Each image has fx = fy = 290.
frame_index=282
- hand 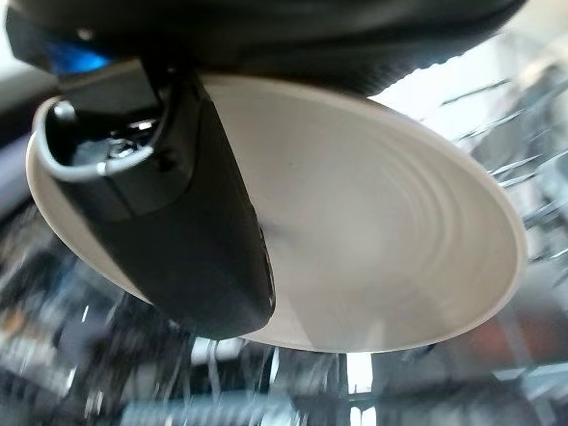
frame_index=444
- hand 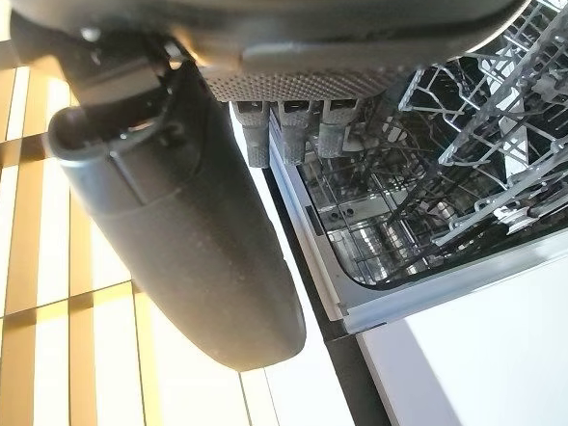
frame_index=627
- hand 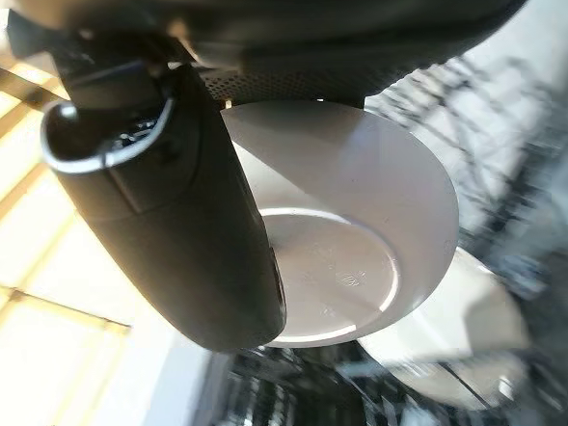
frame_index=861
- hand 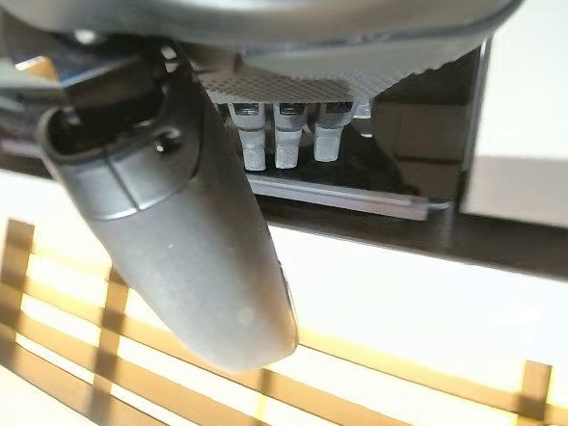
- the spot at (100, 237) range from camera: 2 inches
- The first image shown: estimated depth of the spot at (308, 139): 4 inches
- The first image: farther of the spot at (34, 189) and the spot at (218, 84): the spot at (34, 189)
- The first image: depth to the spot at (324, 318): 8 inches
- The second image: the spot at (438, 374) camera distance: 8 inches
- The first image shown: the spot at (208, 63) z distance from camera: 2 inches
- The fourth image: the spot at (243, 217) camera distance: 3 inches
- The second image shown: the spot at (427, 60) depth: 2 inches
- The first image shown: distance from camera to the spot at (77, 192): 2 inches
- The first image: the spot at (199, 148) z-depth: 2 inches
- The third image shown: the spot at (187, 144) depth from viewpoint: 2 inches
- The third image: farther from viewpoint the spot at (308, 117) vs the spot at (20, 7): the spot at (308, 117)
